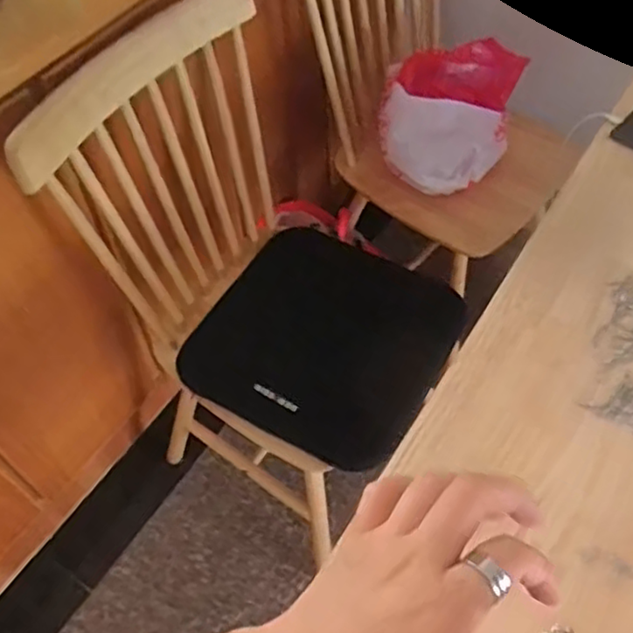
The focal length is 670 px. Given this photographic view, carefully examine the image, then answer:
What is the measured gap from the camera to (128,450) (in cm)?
146.9

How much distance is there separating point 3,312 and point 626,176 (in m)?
0.893

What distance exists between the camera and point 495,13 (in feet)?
5.167

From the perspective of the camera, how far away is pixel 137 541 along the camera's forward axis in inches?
53.88

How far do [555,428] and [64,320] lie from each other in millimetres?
809

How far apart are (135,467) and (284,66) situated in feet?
2.924

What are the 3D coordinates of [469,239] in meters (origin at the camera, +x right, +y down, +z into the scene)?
(0.290, -0.144, 1.274)

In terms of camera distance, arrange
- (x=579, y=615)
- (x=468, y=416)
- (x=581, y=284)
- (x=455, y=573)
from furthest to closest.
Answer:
(x=581, y=284) → (x=468, y=416) → (x=579, y=615) → (x=455, y=573)

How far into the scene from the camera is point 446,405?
692 millimetres

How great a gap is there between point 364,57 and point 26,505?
106.5 centimetres

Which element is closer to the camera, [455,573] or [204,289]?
[455,573]

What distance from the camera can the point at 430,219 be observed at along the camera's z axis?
4.297 ft

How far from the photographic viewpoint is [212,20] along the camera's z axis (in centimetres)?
95.8

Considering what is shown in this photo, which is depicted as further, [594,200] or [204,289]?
[204,289]

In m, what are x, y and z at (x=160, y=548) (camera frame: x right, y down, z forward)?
(-0.316, 0.470, 1.368)

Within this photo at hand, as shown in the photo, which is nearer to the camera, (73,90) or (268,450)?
(73,90)

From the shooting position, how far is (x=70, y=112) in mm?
816

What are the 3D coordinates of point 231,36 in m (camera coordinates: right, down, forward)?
(-0.127, -0.418, 1.006)

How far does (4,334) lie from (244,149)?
482 millimetres

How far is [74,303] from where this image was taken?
1.128 meters

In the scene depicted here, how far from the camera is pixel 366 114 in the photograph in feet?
4.444

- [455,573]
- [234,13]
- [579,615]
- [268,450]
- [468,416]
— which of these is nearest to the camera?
[455,573]

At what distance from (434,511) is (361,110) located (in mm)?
1161
